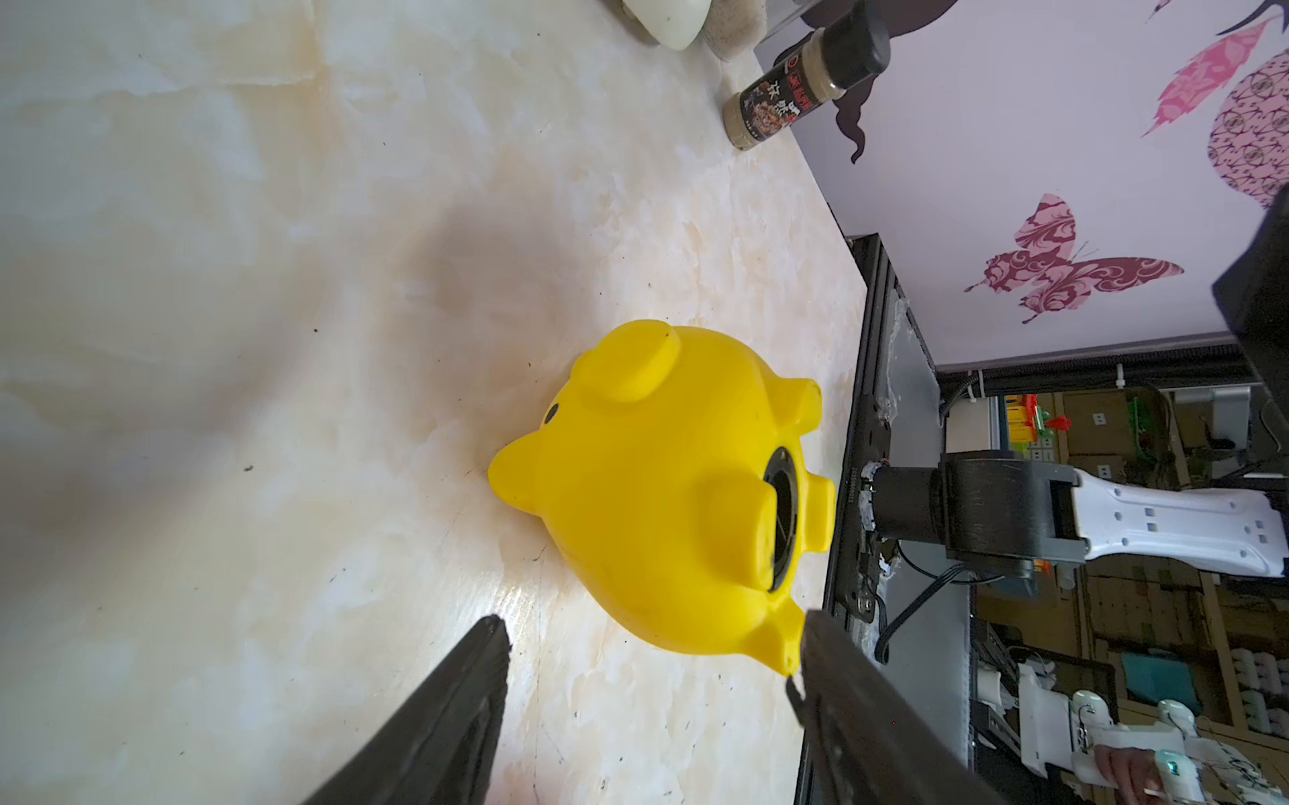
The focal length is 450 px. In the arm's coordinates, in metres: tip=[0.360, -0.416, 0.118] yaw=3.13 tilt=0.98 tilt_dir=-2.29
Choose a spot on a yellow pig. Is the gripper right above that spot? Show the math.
Yellow pig: pixel (648, 502)
Spot straight below the gripper: (453, 576)
Offset right in the picture ≈ 0.024 m
Offset up in the picture ≈ 0.026 m
Picture right, in the arm's axes = (cos(yaw), sin(yaw)) = (cos(3.13), sin(3.13)) = (-1.000, 0.012)
Picture up, in the arm's axes = (-sin(yaw), cos(yaw)) = (-0.012, -1.000)
Move = offset right × picture right + offset up × picture up = 0.024 × (-1.000, 0.012) + 0.026 × (-0.012, -1.000) = (-0.024, -0.026) m
New position = tip + move = (0.360, -0.416) + (-0.024, -0.026) = (0.336, -0.442) m
Length of the move = √((-0.024)² + (-0.026)²) = 0.035 m
Lined up (within 0.02 m)? 0.035 ≥ 0.02, so no
